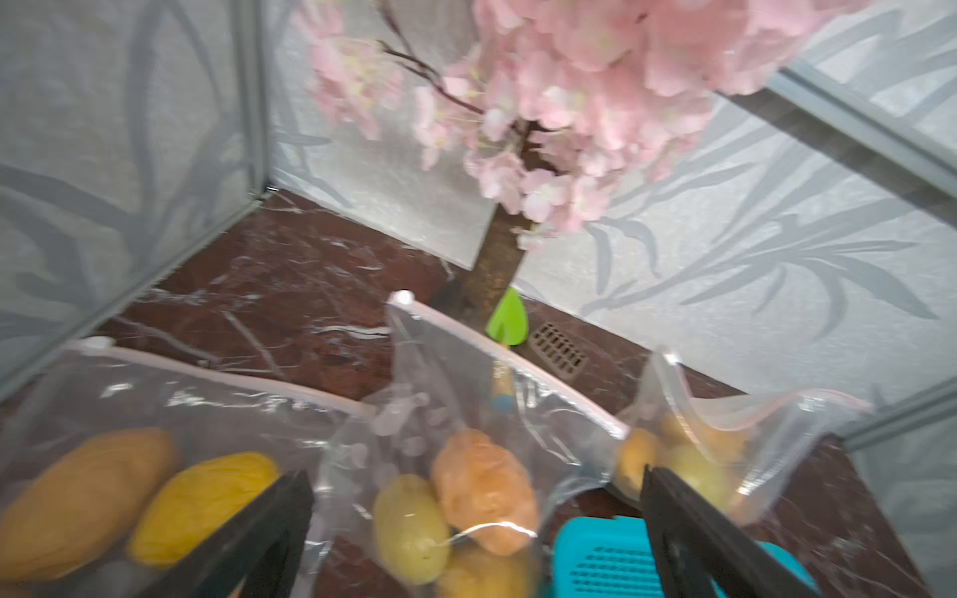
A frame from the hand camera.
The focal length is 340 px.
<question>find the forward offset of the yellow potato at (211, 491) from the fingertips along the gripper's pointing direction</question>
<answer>I'd say 89 millimeters.</answer>
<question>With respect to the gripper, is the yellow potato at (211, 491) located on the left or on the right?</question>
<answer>I'm going with left.</answer>
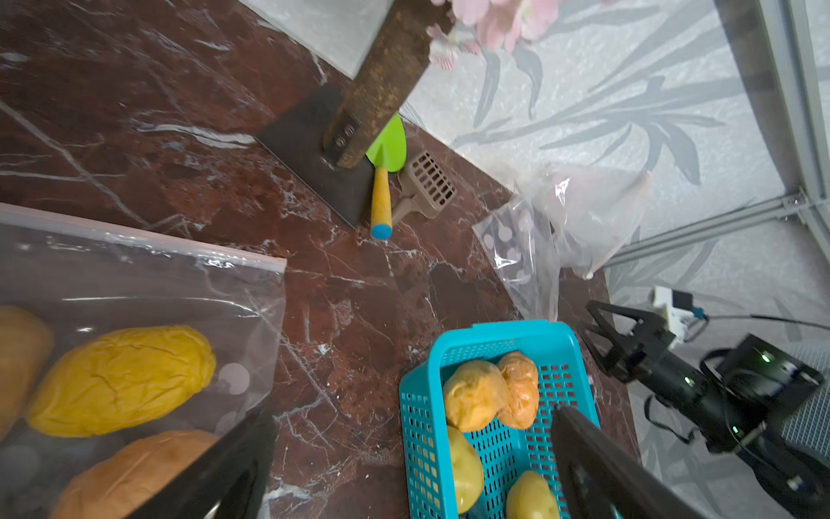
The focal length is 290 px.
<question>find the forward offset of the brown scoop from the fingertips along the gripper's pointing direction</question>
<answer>I'd say 364 millimeters.</answer>
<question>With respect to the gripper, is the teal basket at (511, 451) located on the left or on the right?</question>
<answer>I'm going with right.</answer>
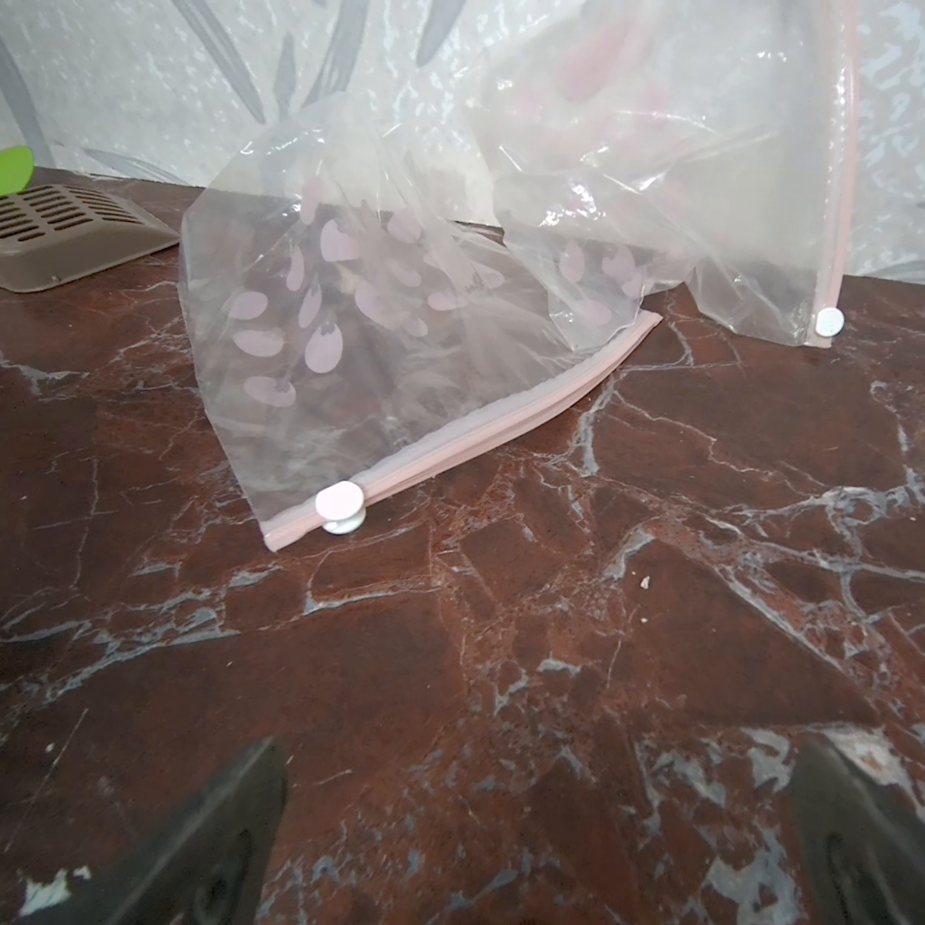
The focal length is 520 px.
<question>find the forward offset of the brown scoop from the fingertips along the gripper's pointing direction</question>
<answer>I'd say 265 millimeters.</answer>
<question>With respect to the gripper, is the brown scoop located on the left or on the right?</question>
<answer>I'm going with left.</answer>
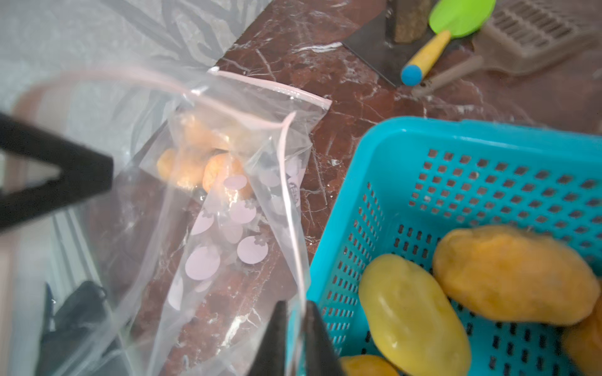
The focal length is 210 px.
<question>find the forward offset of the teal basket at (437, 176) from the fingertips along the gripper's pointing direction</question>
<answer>I'd say 103 millimeters.</answer>
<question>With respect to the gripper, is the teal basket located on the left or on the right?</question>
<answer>I'm going with right.</answer>
